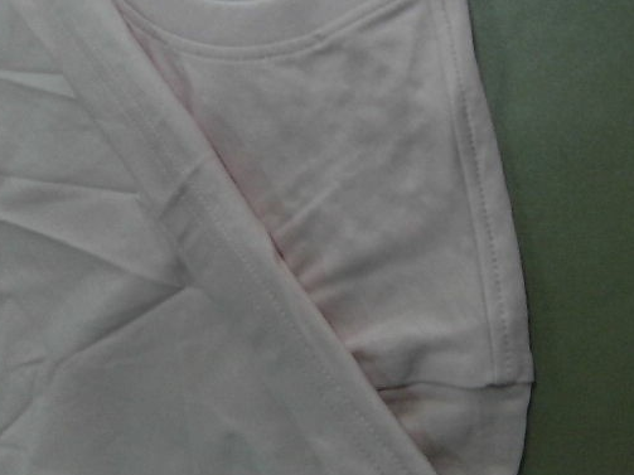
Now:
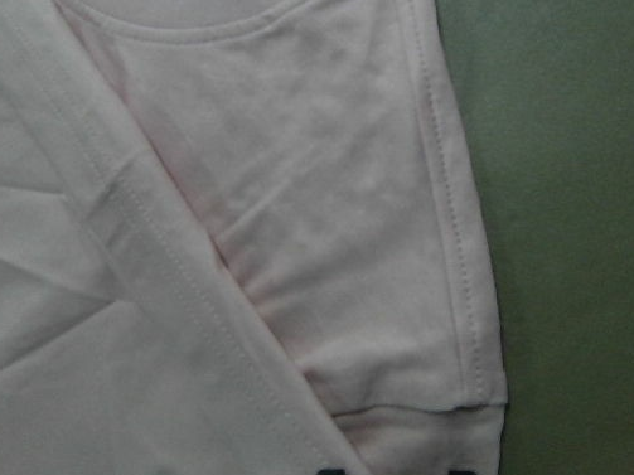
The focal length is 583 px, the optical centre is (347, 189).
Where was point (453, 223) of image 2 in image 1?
[486, 222]
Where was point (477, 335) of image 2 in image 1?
[506, 322]
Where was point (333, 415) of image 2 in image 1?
[378, 389]
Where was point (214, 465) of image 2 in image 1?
[275, 432]
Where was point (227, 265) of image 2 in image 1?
[283, 257]
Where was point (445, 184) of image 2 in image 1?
[479, 187]
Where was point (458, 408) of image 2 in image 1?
[489, 386]
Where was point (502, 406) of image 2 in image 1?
[529, 384]
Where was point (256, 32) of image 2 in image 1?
[307, 48]
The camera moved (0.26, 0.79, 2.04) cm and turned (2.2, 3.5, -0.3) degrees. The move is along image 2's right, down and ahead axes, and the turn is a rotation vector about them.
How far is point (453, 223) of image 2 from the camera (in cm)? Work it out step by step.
In image 1: (486, 222)
Lens distortion: small
Corrected for the turn = (486, 222) rotated by (-2.2, -3.5, 0.3) degrees = (449, 245)
Parallax in y = 245 - 223 = 22 px
Pixels from centre = 245 - 189 = 56 px
Depth = (focal length * move down - pixels from centre * move ahead) / parallax = (583 * 0.79 - 56 * 2.04) / 22 = (460.57 - 114.24) / 22 = 346.33 / 22 = 15.7 cm
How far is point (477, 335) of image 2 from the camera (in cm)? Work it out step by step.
In image 1: (506, 322)
Lens distortion: small
Corrected for the turn = (506, 322) rotated by (-2.2, -3.5, 0.3) degrees = (469, 344)
Parallax in y = 344 - 335 = 9 px, too small to triangulate
Depth by eye ≈ 15.6 cm
